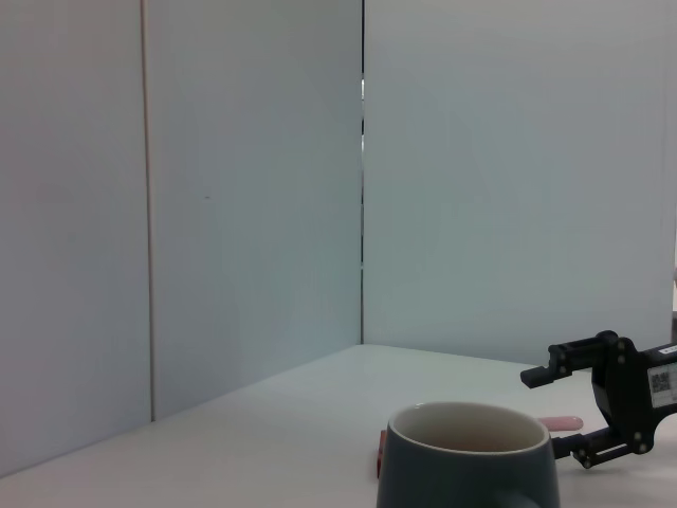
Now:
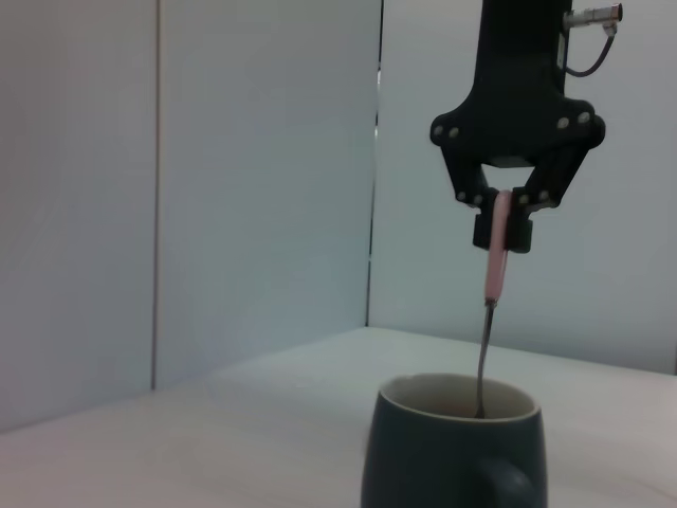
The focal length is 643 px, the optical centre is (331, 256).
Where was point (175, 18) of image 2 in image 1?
[161, 50]
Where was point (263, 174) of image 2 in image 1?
[254, 198]
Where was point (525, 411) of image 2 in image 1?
[536, 440]
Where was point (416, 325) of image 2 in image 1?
[410, 340]
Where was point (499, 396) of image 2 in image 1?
[508, 424]
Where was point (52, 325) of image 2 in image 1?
[50, 364]
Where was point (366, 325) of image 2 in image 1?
[361, 342]
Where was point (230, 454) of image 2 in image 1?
[236, 488]
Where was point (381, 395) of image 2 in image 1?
[391, 430]
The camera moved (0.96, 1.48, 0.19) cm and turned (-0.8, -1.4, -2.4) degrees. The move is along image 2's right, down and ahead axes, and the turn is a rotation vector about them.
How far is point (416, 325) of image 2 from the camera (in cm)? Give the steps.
In image 1: (410, 340)
Lens distortion: small
Corrected for the turn = (410, 340) rotated by (0.8, 1.4, 2.4) degrees = (422, 335)
Shift in y = 335 - 325 = 10 px
Pixels from centre = 335 - 256 = 79 px
Depth = (focal length · move down - pixels from centre · move ahead) / shift = (643 · 1.48 - 79 · 0.19) / 10 = (951.64 - 15.01) / 10 = 936.63 / 10 = 93.7 cm
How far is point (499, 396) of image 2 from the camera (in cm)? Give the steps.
In image 1: (508, 424)
Lens distortion: small
Corrected for the turn = (508, 424) rotated by (0.8, 1.4, 2.4) degrees = (517, 423)
Shift in y = 423 - 396 = 27 px
Pixels from centre = 423 - 256 = 167 px
Depth = (focal length · move down - pixels from centre · move ahead) / shift = (643 · 1.48 - 167 · 0.19) / 27 = (951.64 - 31.73) / 27 = 919.91 / 27 = 34.1 cm
